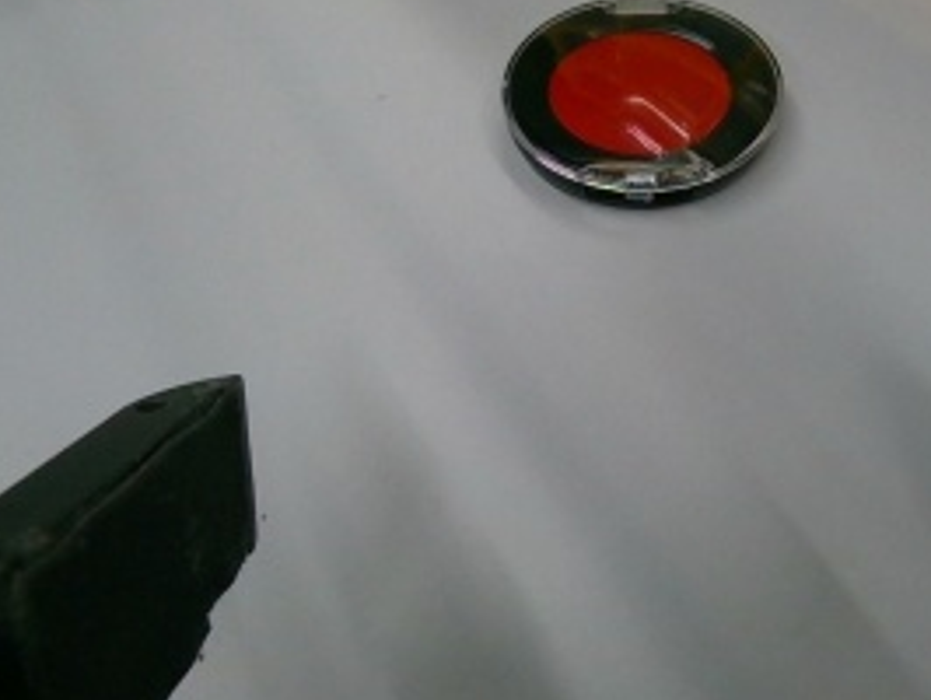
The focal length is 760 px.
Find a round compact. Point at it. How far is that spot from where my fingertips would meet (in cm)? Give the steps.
Where the fingertips would meet: pixel (604, 387), depth ≈ 11.2 cm
Round compact: pixel (642, 78), depth ≈ 17.3 cm
Ahead = object depth - fingertip depth = 17.3 - 11.2 = 6.1 cm
Right of the fingertips ≈ 1.3 cm
Down from the fingertips ≈ -6.7 cm
Total distance = √(ahead² + right² + down²) = √(6.1² + 1.3² + (-6.7)²) = 9.2 cm
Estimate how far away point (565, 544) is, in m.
0.125
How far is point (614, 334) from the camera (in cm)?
14.6
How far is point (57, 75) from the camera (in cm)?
19.9
